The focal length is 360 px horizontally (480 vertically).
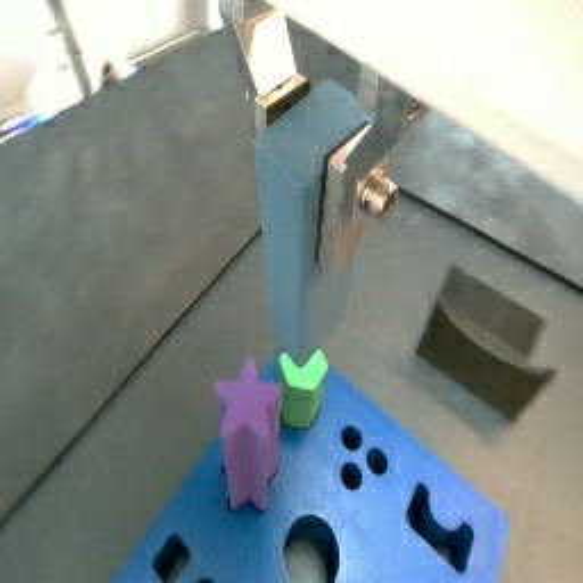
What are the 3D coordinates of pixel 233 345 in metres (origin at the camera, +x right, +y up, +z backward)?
(-0.061, -0.046, -0.428)

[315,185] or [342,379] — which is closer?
[315,185]

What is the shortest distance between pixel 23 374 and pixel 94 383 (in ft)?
0.202

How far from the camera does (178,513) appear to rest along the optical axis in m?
0.282

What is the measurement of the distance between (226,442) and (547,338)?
0.453m

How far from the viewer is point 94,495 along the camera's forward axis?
13.04 inches

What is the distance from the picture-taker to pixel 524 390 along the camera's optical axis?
369 millimetres

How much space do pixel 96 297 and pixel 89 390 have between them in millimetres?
73

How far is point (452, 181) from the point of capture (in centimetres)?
57.0

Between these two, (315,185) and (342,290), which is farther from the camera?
(342,290)

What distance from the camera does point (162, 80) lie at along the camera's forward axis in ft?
1.432

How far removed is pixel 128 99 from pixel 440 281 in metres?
0.440

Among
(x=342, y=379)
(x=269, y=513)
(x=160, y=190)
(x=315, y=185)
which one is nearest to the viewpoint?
(x=315, y=185)

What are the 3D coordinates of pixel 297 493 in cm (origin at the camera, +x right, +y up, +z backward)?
(1.0, -12.4, -29.6)

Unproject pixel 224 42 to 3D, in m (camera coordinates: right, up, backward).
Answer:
(-0.085, 0.265, -0.497)

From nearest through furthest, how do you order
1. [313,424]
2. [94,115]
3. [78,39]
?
[313,424] → [94,115] → [78,39]

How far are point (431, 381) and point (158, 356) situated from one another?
1.052 feet

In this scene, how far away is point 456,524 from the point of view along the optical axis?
0.290m

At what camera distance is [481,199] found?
0.553m

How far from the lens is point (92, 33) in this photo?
0.476m

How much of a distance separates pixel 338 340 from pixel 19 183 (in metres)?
0.356

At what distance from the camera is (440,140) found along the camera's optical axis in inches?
22.78

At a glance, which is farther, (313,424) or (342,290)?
(313,424)
